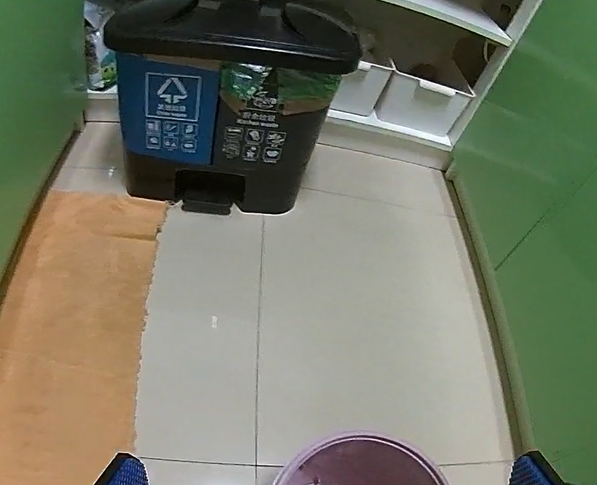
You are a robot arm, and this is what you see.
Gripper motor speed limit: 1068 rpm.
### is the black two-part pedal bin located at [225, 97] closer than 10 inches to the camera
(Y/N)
N.

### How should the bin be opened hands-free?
Press the pedal at its base.

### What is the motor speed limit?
1068 rpm

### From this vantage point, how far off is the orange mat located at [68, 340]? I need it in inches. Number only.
24.7

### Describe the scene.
A narrow space with pale tiled floor runs between green panels. A black bin with blue and dark labelled fronts stands at the far end, beside white shelves holding white containers. An orange sheet lies on the left of the floor, and a round pinkish-purple container is partly visible at the bottom.

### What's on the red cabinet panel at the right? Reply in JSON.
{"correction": "The panel on the right is green, not red", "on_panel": "nothing obvious, just a plain surface with a seam"}

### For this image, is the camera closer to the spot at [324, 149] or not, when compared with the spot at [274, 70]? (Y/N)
N.

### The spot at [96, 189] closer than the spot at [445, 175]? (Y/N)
Y.

